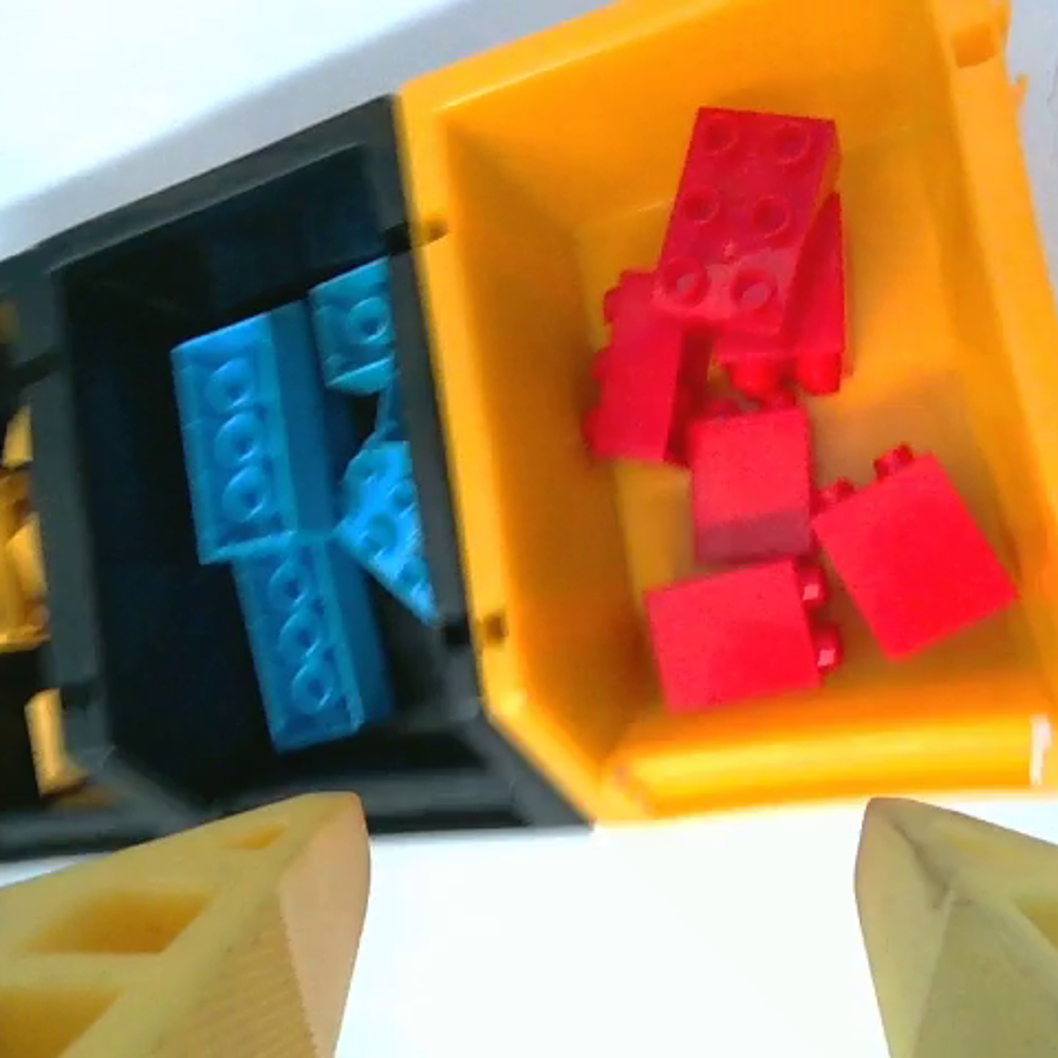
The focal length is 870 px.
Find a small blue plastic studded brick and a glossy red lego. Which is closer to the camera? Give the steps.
Small blue plastic studded brick: at (353, 320), depth: about 26.2 cm
Glossy red lego: at (761, 170), depth: about 19.4 cm
Comparison: 19.4 < 26.2
Answer: glossy red lego
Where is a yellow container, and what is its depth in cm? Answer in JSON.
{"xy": [545, 144], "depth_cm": 20.9}
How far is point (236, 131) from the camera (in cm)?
31.0
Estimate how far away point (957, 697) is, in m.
0.195
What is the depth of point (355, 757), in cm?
26.1
